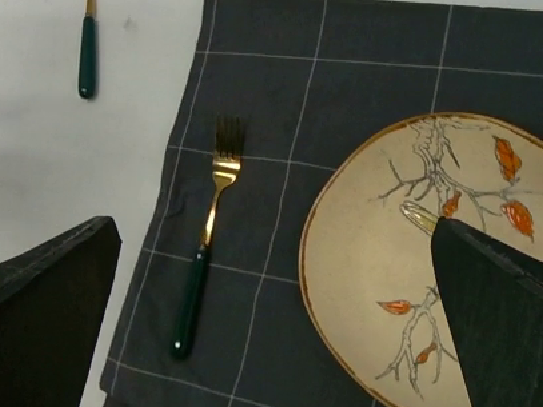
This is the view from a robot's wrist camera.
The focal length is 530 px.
the bird-painted plate at [472, 168] less than 15 centimetres from the end effector fingertips

No

By how much, and which way, is the navy placemat at [319, 71] off to the side of the gripper, in cm? A rough figure will do.

4 right

Checking: how far is the navy placemat at [319, 71] from my camera right now, in cm? A rough figure will do. Just the number.

42

